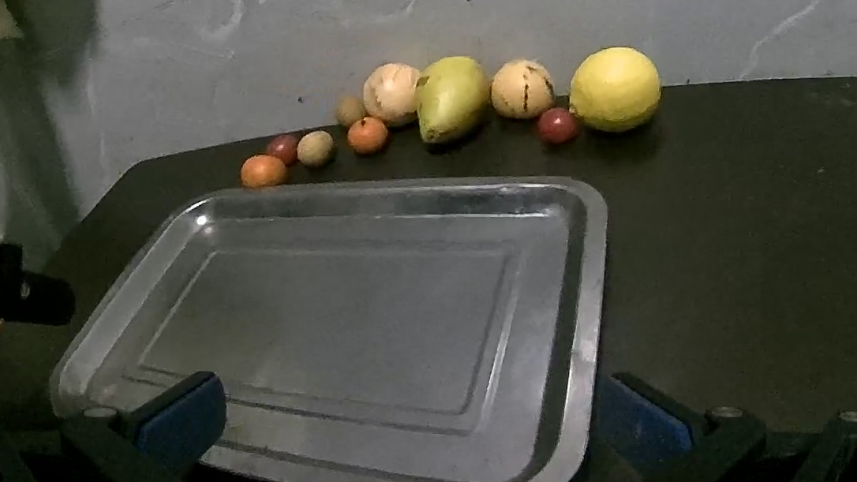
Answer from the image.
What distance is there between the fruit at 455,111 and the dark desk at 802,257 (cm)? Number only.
23.8
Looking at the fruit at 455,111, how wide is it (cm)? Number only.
5.3
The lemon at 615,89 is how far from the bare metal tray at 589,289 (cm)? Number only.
15.1
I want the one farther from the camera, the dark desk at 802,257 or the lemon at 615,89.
lemon
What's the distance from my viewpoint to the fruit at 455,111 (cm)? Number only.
38.9
